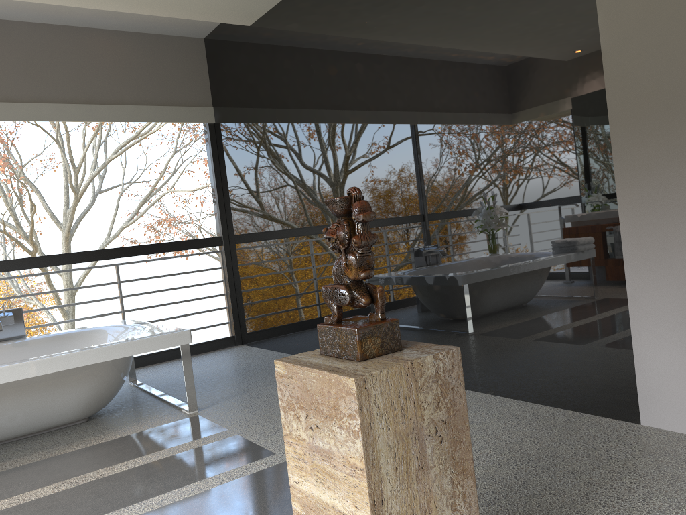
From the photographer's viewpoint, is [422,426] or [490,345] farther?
[490,345]

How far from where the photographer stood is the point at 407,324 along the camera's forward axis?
12.3ft

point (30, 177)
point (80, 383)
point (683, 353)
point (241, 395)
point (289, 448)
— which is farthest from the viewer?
point (30, 177)

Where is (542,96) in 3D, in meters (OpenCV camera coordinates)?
(0.93, -0.72, 2.77)

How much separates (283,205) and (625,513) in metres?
3.51

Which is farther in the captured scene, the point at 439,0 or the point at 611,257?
the point at 439,0

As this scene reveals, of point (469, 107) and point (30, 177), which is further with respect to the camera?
point (30, 177)

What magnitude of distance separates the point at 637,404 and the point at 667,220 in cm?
80

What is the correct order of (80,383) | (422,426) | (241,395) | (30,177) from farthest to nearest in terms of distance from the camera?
(30,177), (241,395), (80,383), (422,426)

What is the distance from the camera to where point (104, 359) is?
332cm

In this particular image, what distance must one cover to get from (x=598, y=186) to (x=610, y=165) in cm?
10

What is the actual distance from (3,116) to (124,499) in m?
3.60

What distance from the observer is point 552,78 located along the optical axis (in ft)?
8.90

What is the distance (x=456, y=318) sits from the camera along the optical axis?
339cm

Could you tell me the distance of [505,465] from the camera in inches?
91.1

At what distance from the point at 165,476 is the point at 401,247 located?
1881 millimetres

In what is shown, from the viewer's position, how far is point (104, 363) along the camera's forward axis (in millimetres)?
3537

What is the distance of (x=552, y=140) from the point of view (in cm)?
275

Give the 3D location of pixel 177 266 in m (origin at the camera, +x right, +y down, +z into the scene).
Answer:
(-2.05, 0.19, 7.35)

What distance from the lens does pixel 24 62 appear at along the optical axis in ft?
15.9

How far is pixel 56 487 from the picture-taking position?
104 inches

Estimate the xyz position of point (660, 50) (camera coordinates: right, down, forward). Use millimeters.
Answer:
(1236, -782, 2315)

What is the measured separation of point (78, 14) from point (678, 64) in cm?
447
